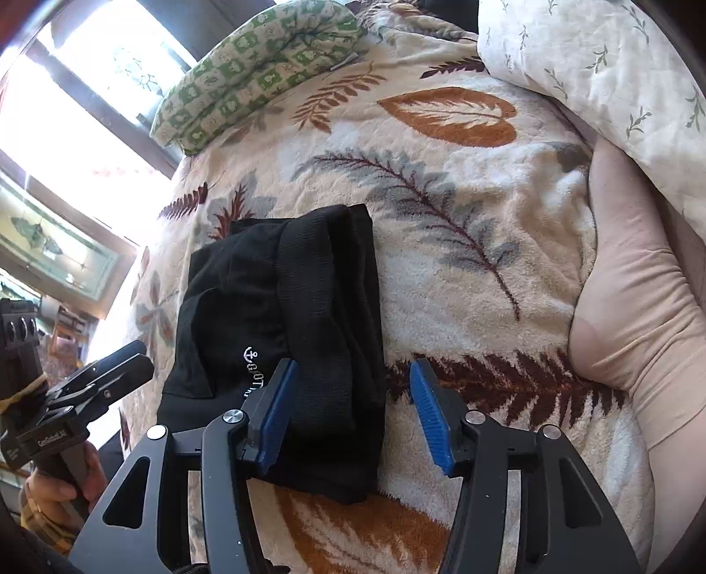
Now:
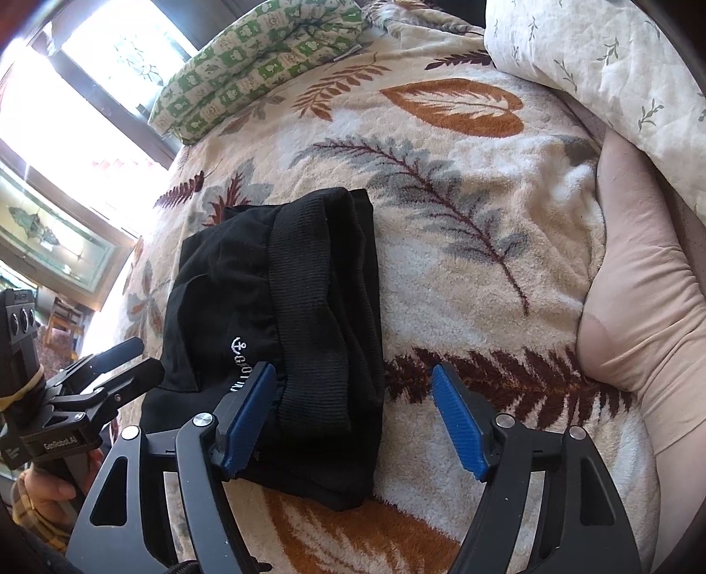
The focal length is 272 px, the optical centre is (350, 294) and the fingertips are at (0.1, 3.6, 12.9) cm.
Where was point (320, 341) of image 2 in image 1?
[325, 348]
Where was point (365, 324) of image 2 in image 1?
[366, 332]
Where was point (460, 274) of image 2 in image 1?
[454, 283]
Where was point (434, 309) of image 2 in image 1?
[431, 316]
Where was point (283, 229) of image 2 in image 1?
[289, 246]
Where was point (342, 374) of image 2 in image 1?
[346, 378]
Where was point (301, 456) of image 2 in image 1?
[310, 454]
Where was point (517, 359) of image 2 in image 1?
[510, 361]
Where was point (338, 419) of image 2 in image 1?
[342, 419]
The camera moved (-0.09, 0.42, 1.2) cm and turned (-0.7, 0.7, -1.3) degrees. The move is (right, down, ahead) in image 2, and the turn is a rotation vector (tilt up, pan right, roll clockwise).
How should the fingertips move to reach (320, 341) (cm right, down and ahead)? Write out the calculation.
Same point in image 1: (325, 348)
Lens distortion: small
With the camera's turn undone = (325, 348) rotated by (0.7, -0.7, 1.3) degrees = (321, 344)
Shift in y = 344 - 341 = 3 px, too small to triangulate
Depth ≈ 12.7 cm
Right of the camera = (x - centre x) × depth / focal length = (320 - 350) × 12.7 / 272 = -1.4 cm
Down from the camera = (y - centre y) × depth / focal length = (341 - 294) × 12.7 / 272 = 2.2 cm
From the fingertips = (right, down, depth) - fingertips = (-1.4, 2.2, 12.7) - (0.1, 3.6, 12.9) = (-1.5, -1.4, -0.2) cm
Between the fingers? maybe
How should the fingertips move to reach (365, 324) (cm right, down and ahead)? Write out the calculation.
Same point in image 1: (366, 332)
Lens distortion: small
With the camera's turn undone = (366, 332) rotated by (0.7, -0.7, 1.3) degrees = (362, 329)
Shift in y = 329 - 324 = 5 px, too small to triangulate
Depth ≈ 13.8 cm
Right of the camera = (x - centre x) × depth / focal length = (365 - 350) × 13.8 / 272 = 0.8 cm
Down from the camera = (y - centre y) × depth / focal length = (324 - 294) × 13.8 / 272 = 1.5 cm
From the fingertips = (right, down, depth) - fingertips = (0.8, 1.5, 13.8) - (0.1, 3.6, 12.9) = (0.7, -2.1, 0.9) cm
Between the fingers? no
